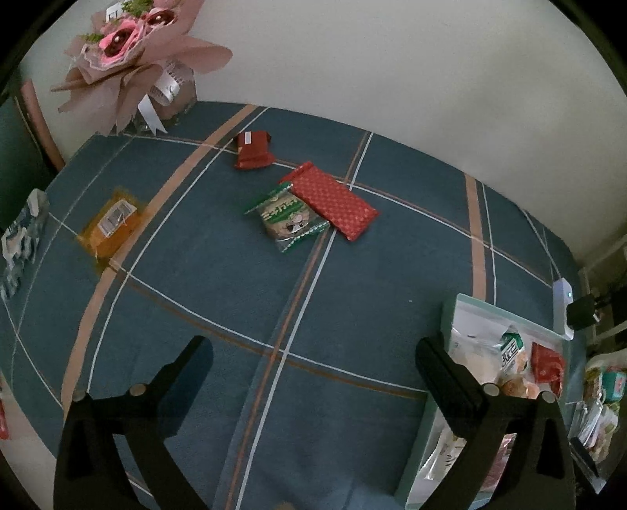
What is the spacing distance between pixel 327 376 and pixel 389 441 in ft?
0.309

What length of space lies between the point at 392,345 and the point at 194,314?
198 mm

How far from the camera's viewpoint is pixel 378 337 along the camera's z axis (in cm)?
22.3

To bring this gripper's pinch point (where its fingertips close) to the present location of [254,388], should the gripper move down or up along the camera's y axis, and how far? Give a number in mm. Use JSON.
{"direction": "down", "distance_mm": 72}

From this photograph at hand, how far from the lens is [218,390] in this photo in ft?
0.608

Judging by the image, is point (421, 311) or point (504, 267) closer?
point (421, 311)

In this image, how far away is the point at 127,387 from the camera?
0.549 ft

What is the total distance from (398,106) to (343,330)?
1.178 ft

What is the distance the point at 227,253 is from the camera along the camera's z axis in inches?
9.62

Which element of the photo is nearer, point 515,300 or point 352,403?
point 352,403

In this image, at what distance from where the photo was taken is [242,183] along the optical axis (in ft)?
0.946

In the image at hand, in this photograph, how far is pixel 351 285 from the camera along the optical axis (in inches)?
9.60

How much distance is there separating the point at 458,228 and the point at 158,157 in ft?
1.568

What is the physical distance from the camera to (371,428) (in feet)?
0.601

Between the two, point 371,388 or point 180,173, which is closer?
point 371,388

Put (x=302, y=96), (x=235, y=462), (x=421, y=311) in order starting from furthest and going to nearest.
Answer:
1. (x=302, y=96)
2. (x=421, y=311)
3. (x=235, y=462)

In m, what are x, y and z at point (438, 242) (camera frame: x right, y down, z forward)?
(0.164, -0.034, 0.281)

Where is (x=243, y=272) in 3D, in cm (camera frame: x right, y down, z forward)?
(-7.0, 0.4, 23.7)

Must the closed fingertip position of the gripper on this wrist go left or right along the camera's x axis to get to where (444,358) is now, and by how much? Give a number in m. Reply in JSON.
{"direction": "right", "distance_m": 0.053}

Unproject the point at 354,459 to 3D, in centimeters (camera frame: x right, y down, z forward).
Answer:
(3.9, 17.7, 16.8)

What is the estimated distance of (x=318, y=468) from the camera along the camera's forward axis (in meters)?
0.162

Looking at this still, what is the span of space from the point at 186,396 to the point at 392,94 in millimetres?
439

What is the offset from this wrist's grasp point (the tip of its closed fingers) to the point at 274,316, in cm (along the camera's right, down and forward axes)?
(-3.6, 1.0, 9.2)

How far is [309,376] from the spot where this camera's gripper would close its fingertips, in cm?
9.4

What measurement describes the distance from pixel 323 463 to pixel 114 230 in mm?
326

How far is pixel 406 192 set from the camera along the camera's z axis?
0.313 meters

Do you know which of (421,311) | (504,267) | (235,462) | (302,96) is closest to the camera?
(235,462)
